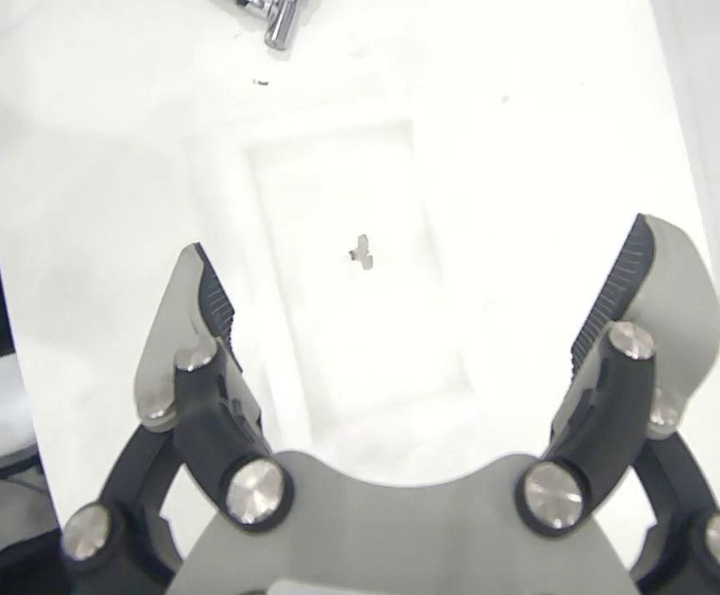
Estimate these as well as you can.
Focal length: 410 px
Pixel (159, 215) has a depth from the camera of 31 cm.
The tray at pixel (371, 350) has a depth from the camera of 33 cm.
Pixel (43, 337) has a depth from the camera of 31 cm.
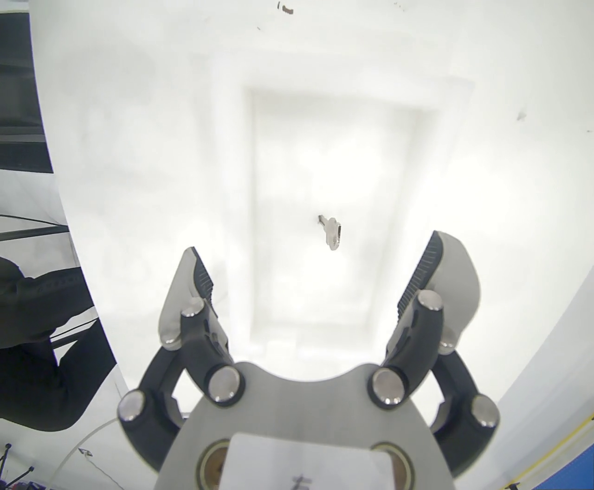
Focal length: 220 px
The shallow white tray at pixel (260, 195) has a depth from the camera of 20 cm.
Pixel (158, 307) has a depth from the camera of 25 cm.
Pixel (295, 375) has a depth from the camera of 28 cm.
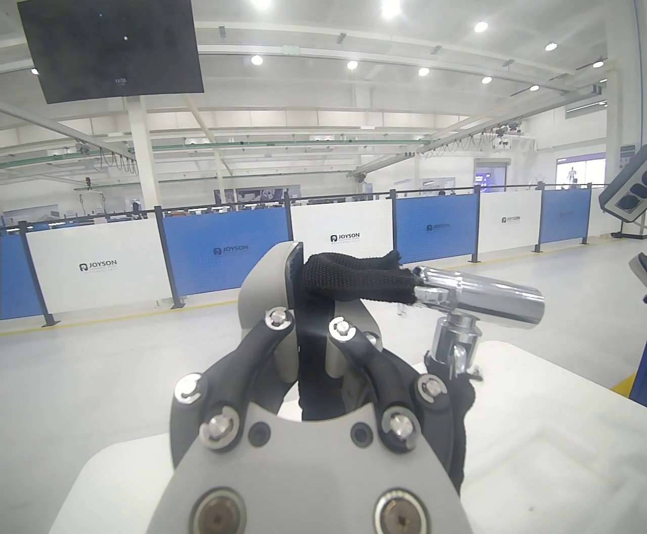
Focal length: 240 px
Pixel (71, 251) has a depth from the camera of 246 cm.
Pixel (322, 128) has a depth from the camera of 549 cm.
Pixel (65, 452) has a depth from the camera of 97 cm.
